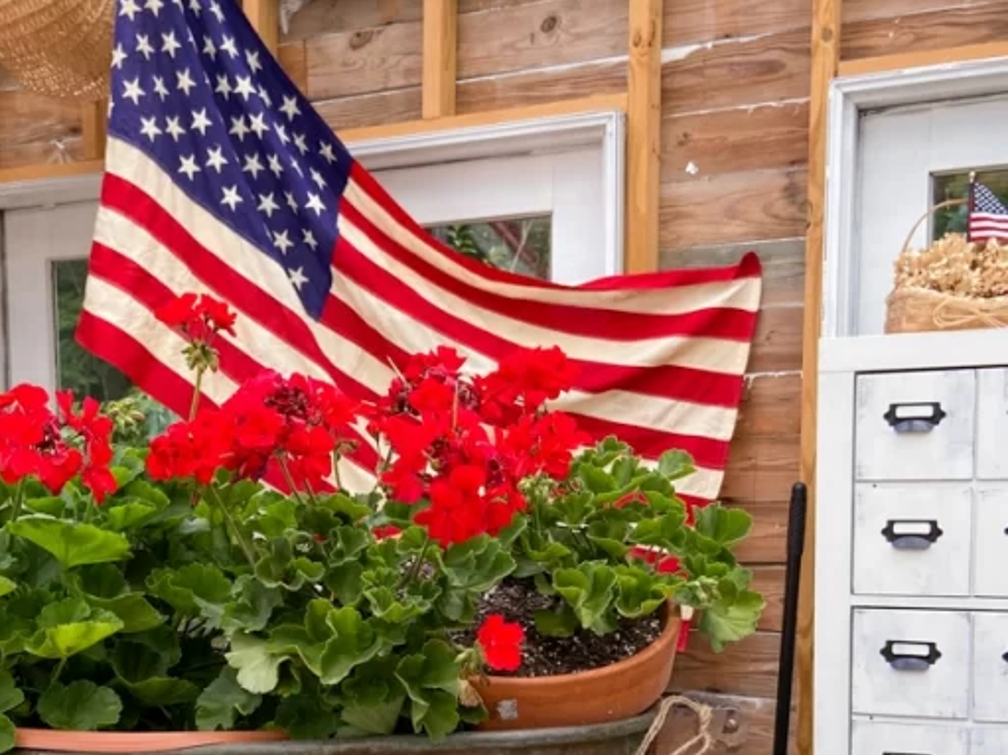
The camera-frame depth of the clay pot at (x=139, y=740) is 162 centimeters.
